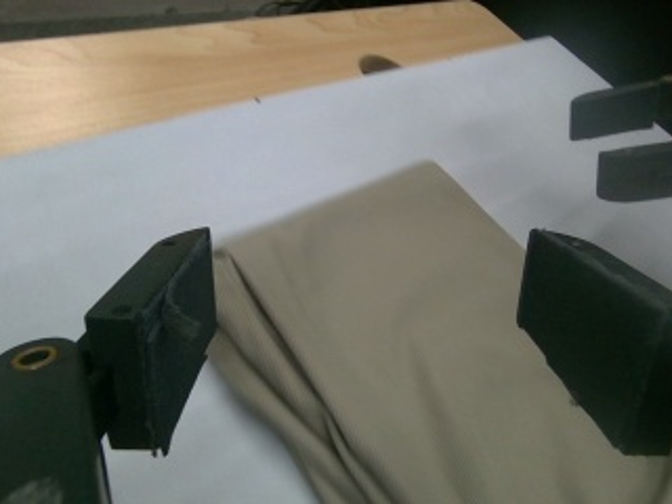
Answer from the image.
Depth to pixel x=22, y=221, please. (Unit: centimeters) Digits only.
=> 17.5
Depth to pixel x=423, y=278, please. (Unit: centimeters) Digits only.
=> 22.8
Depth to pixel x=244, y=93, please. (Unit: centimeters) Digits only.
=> 30.0
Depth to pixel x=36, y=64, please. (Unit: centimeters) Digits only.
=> 25.0
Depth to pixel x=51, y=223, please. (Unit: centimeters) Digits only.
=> 17.9
